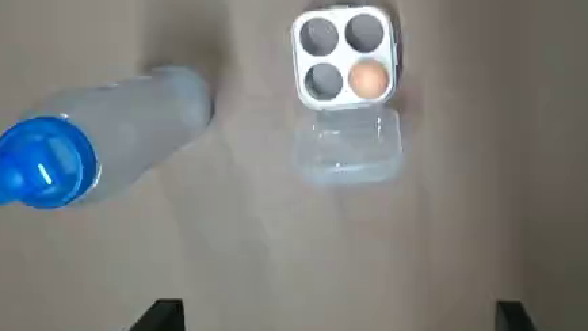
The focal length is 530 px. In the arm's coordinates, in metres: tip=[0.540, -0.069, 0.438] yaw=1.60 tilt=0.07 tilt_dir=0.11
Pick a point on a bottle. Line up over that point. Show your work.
Bottle: at (83, 145)
Spot straight below the gripper: (367, 108)
Gap right in the image ≈ -0.193 m
Gap up in the image ≈ 0.005 m, after correcting for the viewing angle (in raw pixels, the point is below the landing spot)
Image right, in the arm's axes = (cos(yaw), sin(yaw)) = (cos(1.60), sin(1.60)) = (-0.029, 1.000)
Image up, in the arm's axes = (-sin(yaw), cos(yaw)) = (-1.000, -0.029)
Move = gap right × image right + gap up × image up = -0.193 × (-0.029, 1.000) + 0.005 × (-1.000, -0.029) = (0.001, -0.193) m
New position = tip + move = (0.540, -0.069) + (0.001, -0.193) = (0.541, -0.262) m
Length of the move = √(0.001² + (-0.193)²) = 0.193 m
Lined up before the move (within 0.02 m)? 0.193 ≥ 0.02, so no
